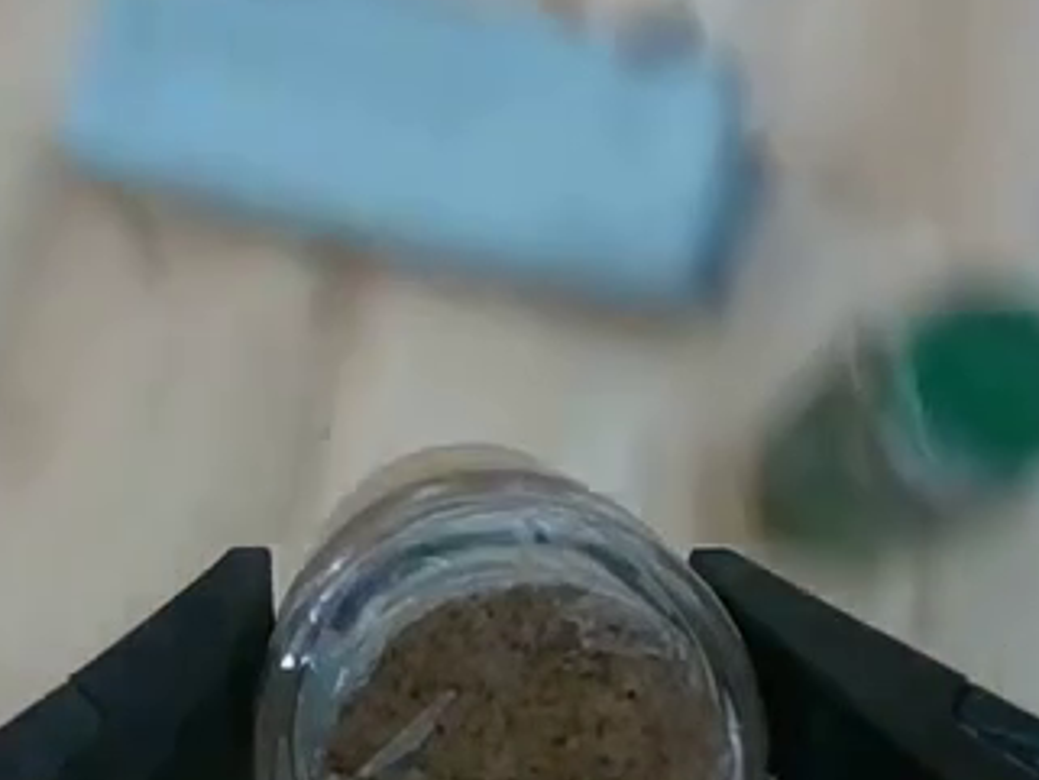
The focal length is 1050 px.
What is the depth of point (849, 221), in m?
0.348
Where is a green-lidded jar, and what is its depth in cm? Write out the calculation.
Position in the image: (946, 406)
Edges: (874, 327), (963, 514)
Span in the image = √((963 - 874)² + (514 - 327)²) = 207 px
Physical span ≈ 4.5 cm
Distance from the camera = focal length · physical span / span in the image = 1050 · 4.5 / 207 = 22.8 cm
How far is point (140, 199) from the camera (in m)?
0.362
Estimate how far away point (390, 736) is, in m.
0.082
